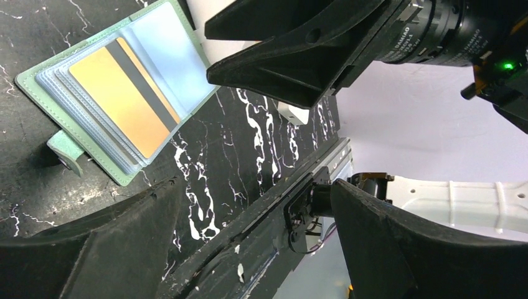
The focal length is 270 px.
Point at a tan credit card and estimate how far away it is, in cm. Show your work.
Pixel: (111, 74)
Edge pixels: (94, 52), (166, 138)
Span in pixels = √((166 − 94)² + (138 − 52)²) = 112 px
Actual span ≈ 8.5 cm
Distance from the camera = focal length × actual span ÷ span in pixels = 270 × 8.5 ÷ 112 = 20.5 cm
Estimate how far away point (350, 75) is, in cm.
18.4
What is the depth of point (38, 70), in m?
0.18
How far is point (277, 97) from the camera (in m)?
0.20
